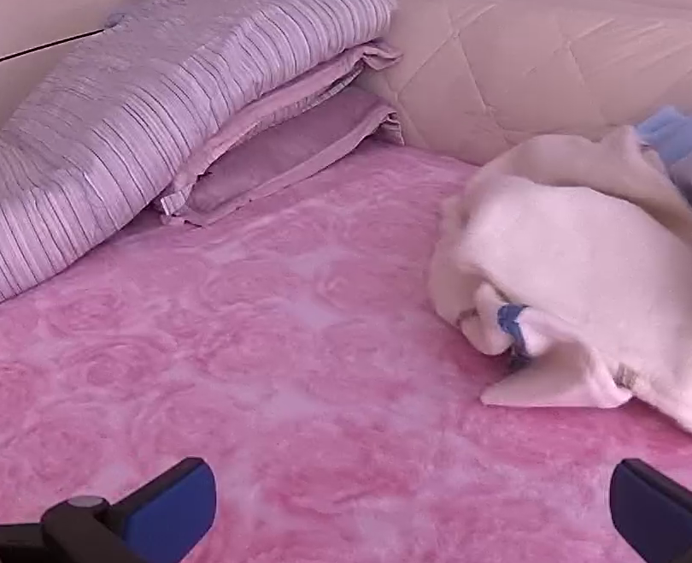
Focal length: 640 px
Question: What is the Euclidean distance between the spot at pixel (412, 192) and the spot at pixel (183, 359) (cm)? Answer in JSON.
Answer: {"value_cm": 46}

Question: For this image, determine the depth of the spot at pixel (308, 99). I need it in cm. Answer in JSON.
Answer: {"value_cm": 105}

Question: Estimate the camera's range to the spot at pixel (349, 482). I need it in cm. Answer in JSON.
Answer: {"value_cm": 46}

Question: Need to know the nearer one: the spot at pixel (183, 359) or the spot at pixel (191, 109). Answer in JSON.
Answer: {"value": "spot at pixel (183, 359)"}

